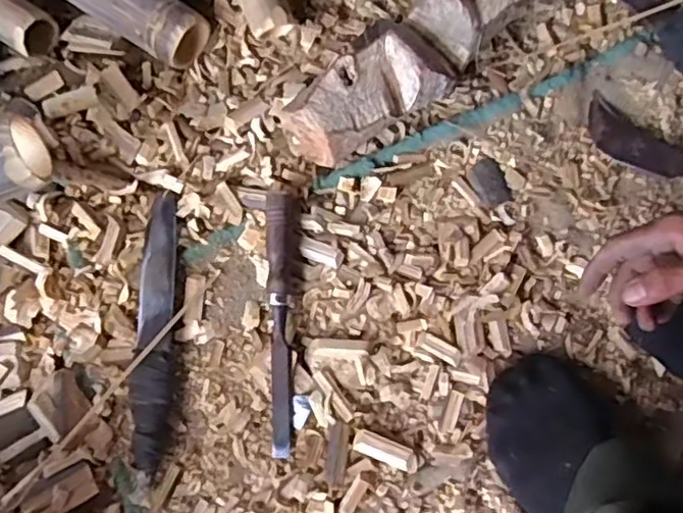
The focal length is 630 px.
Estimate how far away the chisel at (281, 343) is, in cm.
58.9
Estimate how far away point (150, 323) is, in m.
0.584
